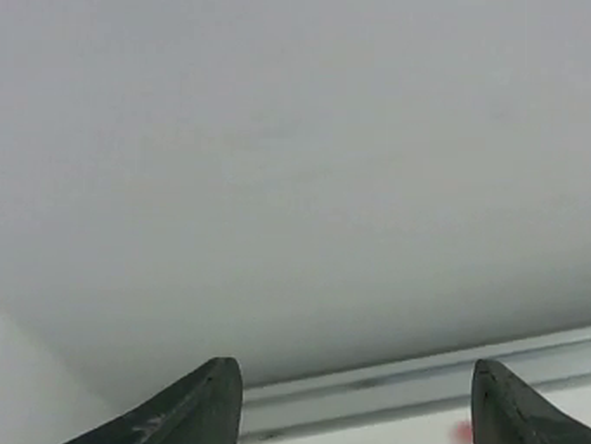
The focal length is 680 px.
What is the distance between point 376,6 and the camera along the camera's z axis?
0.339m

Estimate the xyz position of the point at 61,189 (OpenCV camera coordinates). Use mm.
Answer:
(-138, -18, 426)

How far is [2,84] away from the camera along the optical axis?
37.2 cm

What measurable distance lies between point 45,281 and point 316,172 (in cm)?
21.0

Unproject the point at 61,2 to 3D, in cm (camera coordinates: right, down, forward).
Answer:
(-10.6, -10.0, 33.9)

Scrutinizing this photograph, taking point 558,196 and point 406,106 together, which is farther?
point 558,196

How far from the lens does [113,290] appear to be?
0.496m

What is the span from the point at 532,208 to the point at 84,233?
29.4 cm

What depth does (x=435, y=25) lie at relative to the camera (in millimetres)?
347

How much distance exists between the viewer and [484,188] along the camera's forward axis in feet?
1.408

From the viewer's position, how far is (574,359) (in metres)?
0.496

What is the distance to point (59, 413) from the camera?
1.858ft

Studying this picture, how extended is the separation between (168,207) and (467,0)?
216 mm

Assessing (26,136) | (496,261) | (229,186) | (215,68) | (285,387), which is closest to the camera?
(215,68)

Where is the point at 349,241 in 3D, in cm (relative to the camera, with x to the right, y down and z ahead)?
(3.7, 1.4, 46.4)

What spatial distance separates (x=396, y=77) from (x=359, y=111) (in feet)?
0.096

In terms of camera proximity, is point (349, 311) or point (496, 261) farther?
point (349, 311)

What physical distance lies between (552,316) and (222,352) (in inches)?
10.69

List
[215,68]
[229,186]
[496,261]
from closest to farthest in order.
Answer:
[215,68] < [229,186] < [496,261]

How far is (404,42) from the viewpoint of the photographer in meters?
0.353

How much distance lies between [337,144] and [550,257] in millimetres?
192

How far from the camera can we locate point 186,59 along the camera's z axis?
0.362 metres

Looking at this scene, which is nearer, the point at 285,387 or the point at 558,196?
the point at 558,196
